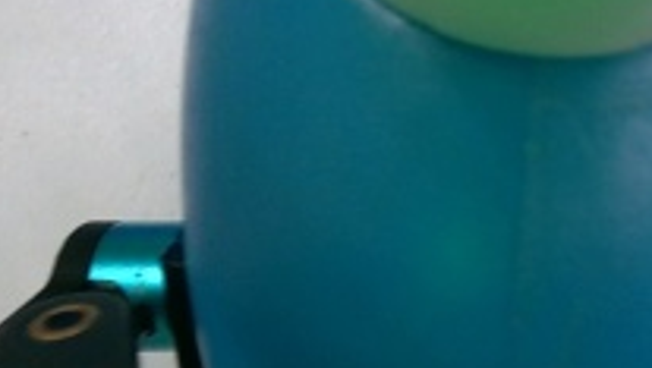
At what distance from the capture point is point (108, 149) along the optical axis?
234 millimetres

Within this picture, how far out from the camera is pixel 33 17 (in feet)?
0.833

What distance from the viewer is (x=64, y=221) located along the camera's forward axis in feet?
0.749

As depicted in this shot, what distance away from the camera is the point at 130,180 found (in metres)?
0.230

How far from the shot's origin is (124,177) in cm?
23.0

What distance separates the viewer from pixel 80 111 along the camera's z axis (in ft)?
0.787

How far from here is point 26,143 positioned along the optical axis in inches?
9.42

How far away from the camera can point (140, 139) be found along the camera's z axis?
234mm

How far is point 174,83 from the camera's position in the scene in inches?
9.39
